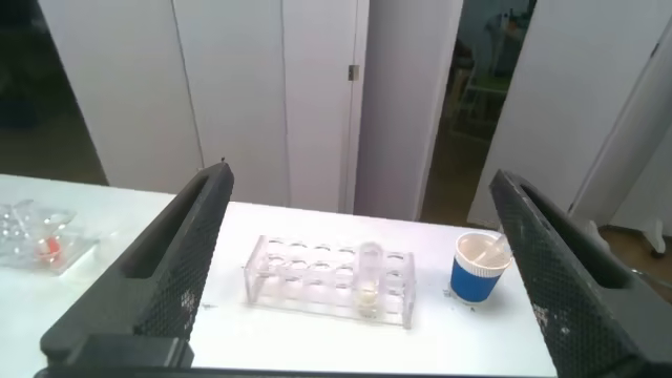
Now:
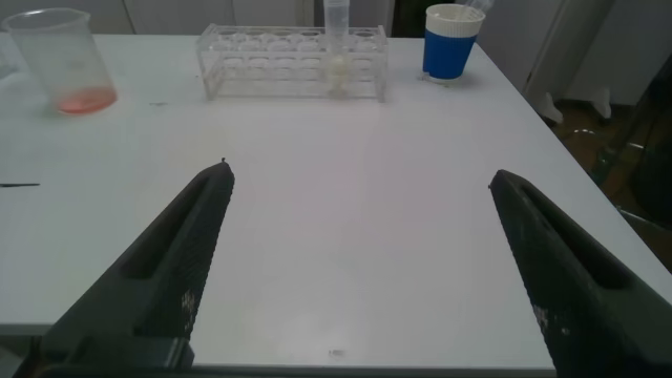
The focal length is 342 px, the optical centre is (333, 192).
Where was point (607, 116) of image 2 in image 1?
[661, 250]
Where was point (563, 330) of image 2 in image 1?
on the gripper
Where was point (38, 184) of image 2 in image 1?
out of view
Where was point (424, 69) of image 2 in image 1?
[452, 286]
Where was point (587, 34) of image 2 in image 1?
[632, 168]
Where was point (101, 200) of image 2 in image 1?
out of view
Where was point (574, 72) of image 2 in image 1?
[621, 200]
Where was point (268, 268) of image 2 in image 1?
out of view
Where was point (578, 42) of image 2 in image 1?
[622, 175]
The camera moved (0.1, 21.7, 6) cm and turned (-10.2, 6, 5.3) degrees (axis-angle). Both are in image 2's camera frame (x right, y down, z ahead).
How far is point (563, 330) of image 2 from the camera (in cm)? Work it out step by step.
Match in image 1: it moves with the camera, so can't triangulate
Estimated depth ≈ 8.2 cm
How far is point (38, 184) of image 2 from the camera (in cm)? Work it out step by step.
Match in image 1: out of view, so can't triangulate
Estimated depth ≈ 33.0 cm
